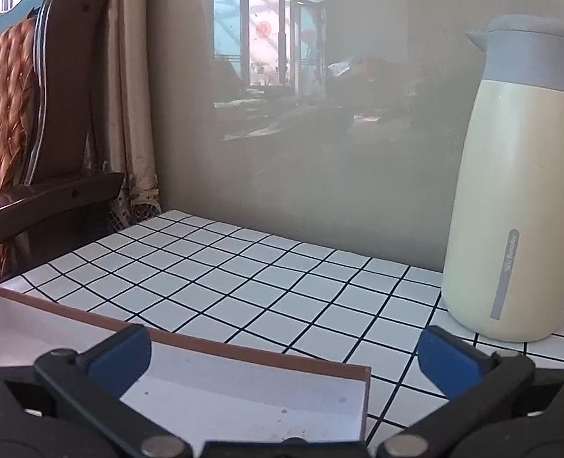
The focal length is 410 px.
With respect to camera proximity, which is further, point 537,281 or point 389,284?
point 389,284

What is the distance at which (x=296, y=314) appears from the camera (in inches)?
14.90

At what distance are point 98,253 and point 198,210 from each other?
0.681 ft

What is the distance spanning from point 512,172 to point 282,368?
22.2 cm

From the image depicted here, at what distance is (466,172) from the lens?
1.070ft

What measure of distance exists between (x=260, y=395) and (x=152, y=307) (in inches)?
6.76

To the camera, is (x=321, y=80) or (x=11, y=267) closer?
(x=321, y=80)

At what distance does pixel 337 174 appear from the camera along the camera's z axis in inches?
20.43

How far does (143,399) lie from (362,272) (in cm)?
27.6

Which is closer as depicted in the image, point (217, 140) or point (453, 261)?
point (453, 261)

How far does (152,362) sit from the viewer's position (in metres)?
0.28

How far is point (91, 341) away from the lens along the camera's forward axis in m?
0.29

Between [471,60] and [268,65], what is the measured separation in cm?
26.3

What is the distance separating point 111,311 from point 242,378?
182 millimetres

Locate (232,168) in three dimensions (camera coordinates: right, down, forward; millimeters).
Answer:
(-74, -89, 606)

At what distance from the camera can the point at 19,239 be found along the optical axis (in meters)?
0.53

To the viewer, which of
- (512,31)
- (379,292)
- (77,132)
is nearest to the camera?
(512,31)

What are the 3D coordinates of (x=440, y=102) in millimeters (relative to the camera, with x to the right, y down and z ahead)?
(175, -141, 423)

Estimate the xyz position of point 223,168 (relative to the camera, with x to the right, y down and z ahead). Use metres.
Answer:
(-0.087, -0.090, 0.615)

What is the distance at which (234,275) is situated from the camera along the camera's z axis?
447 mm

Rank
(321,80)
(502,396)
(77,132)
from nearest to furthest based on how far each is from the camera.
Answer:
(502,396) < (321,80) < (77,132)

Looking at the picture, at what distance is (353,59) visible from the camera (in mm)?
462

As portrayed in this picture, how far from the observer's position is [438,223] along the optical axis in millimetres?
463
